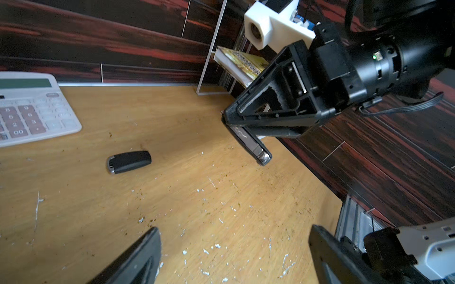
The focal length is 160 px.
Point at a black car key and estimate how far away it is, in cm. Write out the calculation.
Pixel: (128, 161)
Endpoints: (126, 152), (131, 170)
Size in pixels = sqrt((131 - 126)**2 + (170 - 152)**2) = 19 px
Actual size ~ 3.9 cm
Depth = focal length * actual size / size in pixels = 160 * 3.9 / 19 = 32.8 cm
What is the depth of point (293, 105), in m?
0.142
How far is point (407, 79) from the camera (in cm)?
13.5
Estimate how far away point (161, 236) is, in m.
0.275
